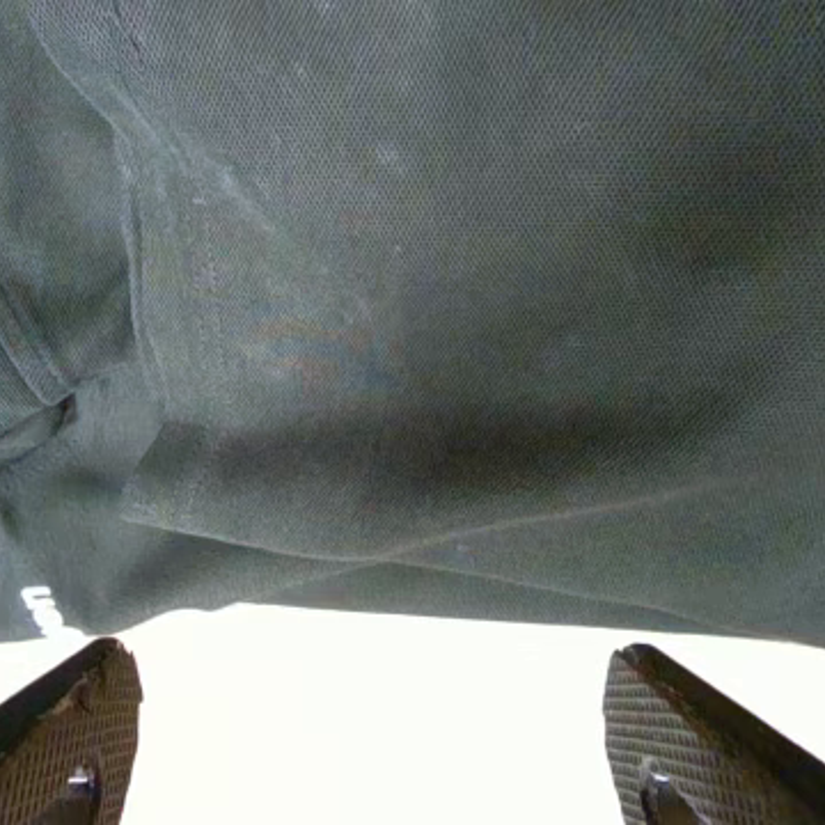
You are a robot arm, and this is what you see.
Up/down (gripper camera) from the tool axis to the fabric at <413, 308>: up
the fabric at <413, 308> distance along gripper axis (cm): 9.0
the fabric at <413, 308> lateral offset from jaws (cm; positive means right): 0.9
